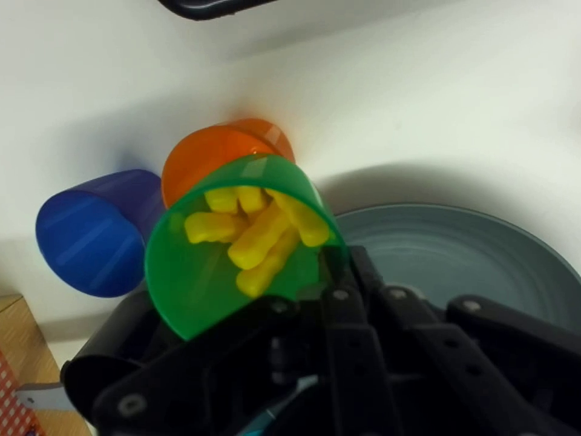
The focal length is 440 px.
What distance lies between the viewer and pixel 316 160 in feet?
1.045

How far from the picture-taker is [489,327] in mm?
116

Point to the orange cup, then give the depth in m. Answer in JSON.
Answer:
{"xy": [215, 146], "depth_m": 0.239}

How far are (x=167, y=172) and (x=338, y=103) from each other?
0.124m

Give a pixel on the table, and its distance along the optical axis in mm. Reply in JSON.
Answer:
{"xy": [451, 108], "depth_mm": 292}

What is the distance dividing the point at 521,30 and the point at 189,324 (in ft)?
0.816

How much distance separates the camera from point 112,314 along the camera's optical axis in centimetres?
35.9

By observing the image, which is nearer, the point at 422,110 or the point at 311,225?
the point at 311,225

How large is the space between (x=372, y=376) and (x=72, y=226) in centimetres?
28.6

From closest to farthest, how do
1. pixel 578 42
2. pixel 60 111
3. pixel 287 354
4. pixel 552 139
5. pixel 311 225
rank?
1. pixel 287 354
2. pixel 311 225
3. pixel 578 42
4. pixel 552 139
5. pixel 60 111

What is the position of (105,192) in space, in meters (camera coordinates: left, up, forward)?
(0.115, 0.016, 0.267)

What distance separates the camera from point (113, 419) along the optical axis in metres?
0.080

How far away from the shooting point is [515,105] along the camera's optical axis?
0.941 feet

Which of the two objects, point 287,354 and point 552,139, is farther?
point 552,139

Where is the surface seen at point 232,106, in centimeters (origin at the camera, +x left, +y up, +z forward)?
(4.1, 7.8, 30.9)

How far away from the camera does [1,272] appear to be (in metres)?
0.409

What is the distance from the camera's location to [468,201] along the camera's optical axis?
31.9cm

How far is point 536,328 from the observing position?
0.376 ft

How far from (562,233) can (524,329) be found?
0.246 m
